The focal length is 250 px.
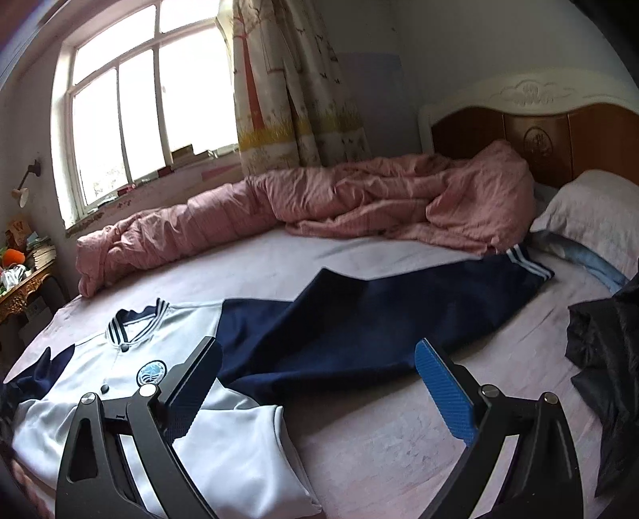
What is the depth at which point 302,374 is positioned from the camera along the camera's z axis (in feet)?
0.715

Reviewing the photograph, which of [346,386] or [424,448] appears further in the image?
[346,386]

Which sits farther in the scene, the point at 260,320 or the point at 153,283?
the point at 153,283

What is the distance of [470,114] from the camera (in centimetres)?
80.6

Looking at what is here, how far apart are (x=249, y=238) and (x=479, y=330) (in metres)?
0.780

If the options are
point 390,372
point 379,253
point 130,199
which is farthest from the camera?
point 130,199

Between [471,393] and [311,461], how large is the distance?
171 mm

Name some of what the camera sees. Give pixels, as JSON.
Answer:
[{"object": "dark garment", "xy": [607, 351]}, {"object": "wooden headboard", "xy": [559, 136]}, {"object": "pillow", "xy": [591, 216]}]

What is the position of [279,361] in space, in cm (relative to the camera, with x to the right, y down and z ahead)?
(-4.8, 11.2, 28.4)

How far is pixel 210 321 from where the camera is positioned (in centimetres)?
40.2

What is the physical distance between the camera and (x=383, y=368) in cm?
22.7

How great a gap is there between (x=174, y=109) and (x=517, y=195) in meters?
1.591

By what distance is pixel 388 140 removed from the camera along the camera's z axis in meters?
1.179

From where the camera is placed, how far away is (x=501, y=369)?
0.642 feet

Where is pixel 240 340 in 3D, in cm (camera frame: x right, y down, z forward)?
(-11.7, 10.5, 34.3)

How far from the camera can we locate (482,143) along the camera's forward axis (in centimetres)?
81.4

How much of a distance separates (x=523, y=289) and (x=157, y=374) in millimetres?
579

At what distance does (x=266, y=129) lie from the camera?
0.915 meters
